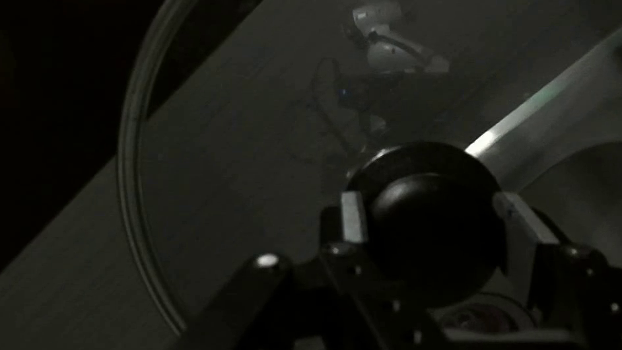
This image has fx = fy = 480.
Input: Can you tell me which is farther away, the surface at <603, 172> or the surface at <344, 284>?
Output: The surface at <603, 172>.
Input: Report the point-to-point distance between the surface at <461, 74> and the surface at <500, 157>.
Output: About 4.5 centimetres.
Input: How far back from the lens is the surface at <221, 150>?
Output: About 25.2 centimetres.
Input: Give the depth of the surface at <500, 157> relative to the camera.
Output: About 23.3 centimetres.
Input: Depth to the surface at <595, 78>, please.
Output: About 21.8 centimetres.
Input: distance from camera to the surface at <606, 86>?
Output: About 21.9 centimetres.
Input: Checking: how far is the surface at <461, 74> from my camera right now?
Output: About 22.9 centimetres.
